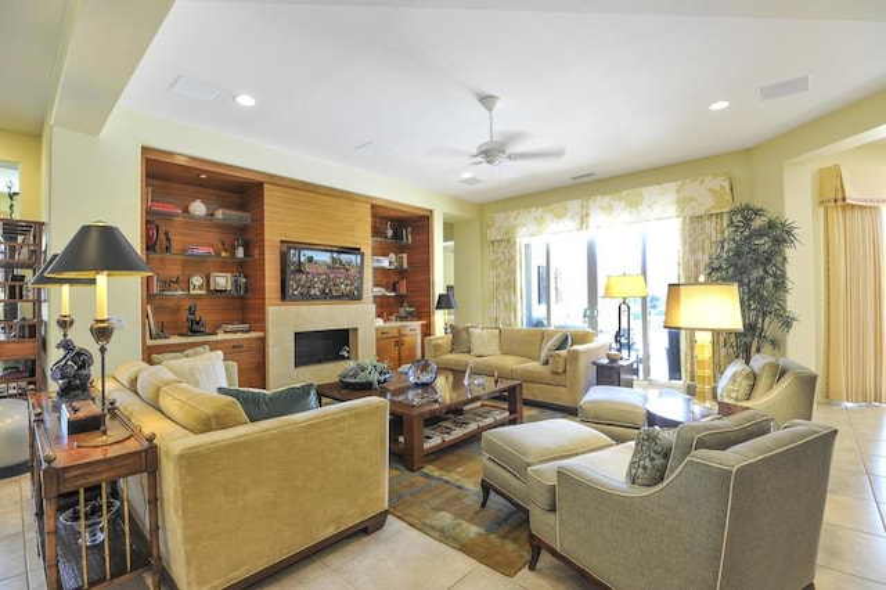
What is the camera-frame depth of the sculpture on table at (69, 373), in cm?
228.2
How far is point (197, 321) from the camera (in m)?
4.938
